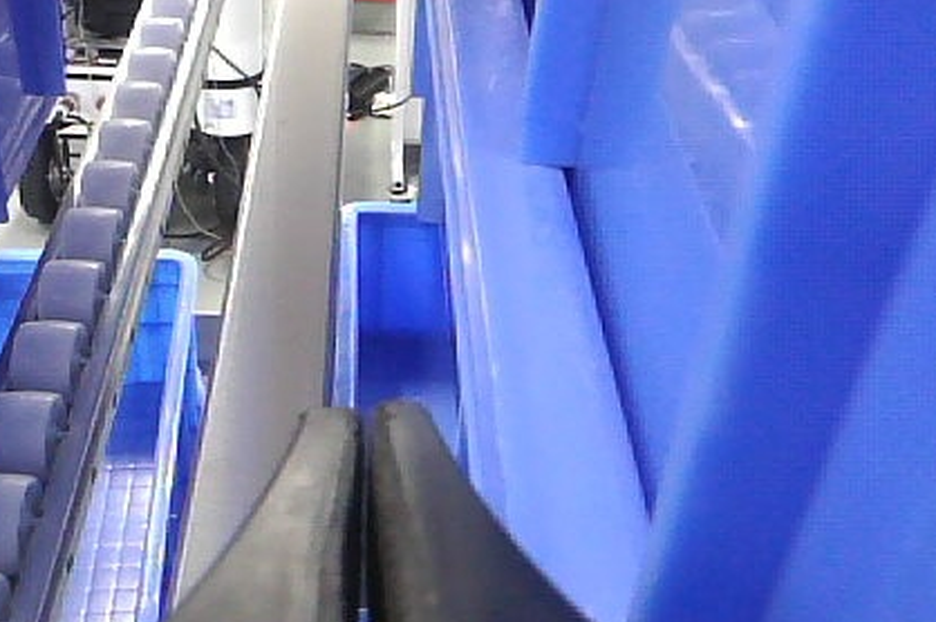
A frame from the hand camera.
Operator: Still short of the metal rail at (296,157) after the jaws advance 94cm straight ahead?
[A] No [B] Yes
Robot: [A] No
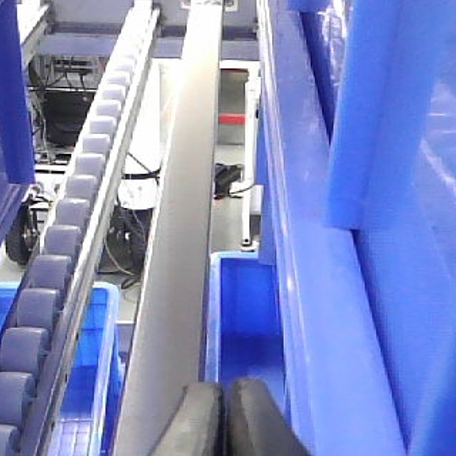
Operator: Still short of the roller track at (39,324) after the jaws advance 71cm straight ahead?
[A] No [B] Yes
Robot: [A] No
